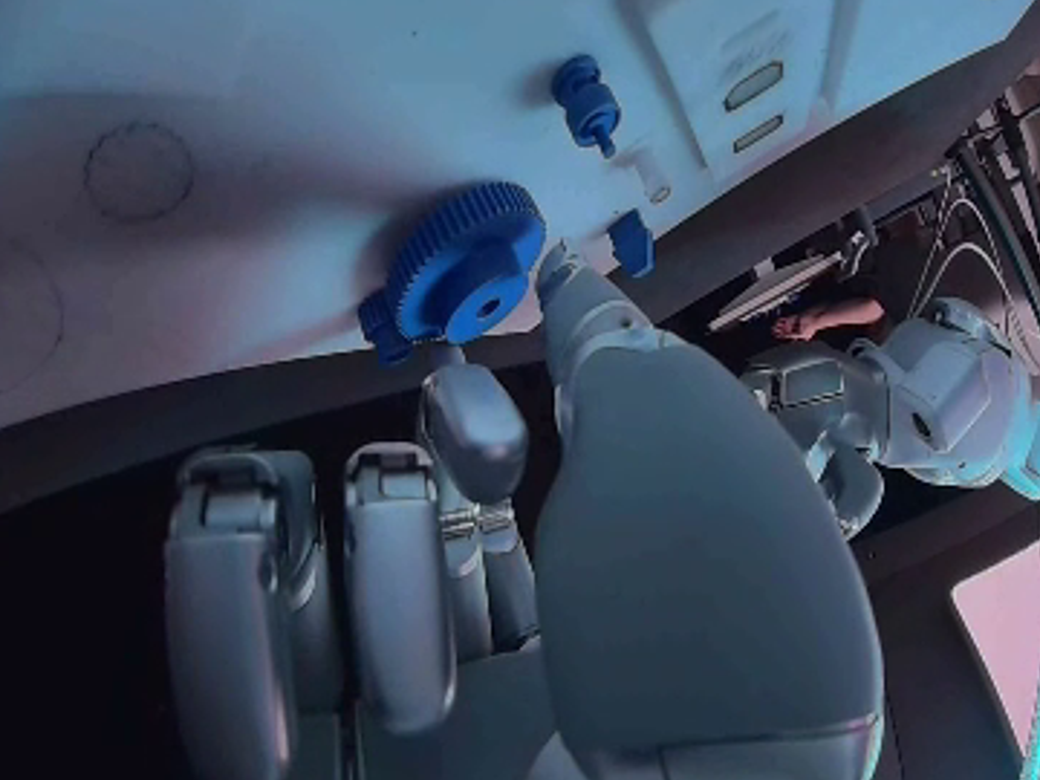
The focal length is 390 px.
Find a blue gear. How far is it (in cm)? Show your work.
Position in the image: (463, 270)
Endpoints: (400, 331), (531, 200)
Span in pixels = √((531 − 400)² + (331 − 200)²) = 185 px
True span ≈ 5.8 cm
Depth = focal length × true span / span in pixels = 390 × 5.8 / 185 = 12.2 cm
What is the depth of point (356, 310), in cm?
14.4
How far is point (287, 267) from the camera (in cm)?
9.8
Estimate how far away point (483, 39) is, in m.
0.067
